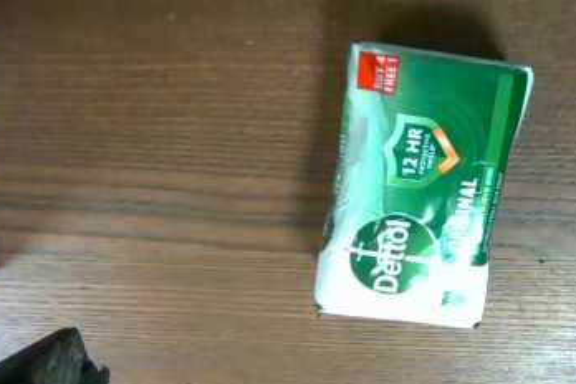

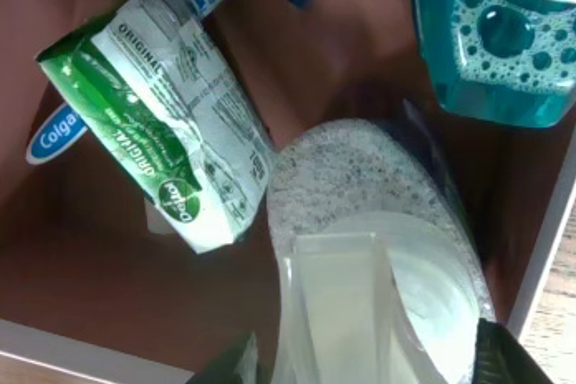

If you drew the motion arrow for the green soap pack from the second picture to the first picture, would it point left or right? Right.
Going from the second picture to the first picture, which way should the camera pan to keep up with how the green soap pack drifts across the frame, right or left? Right.
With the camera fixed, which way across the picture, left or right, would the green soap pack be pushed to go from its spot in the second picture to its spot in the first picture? Right.
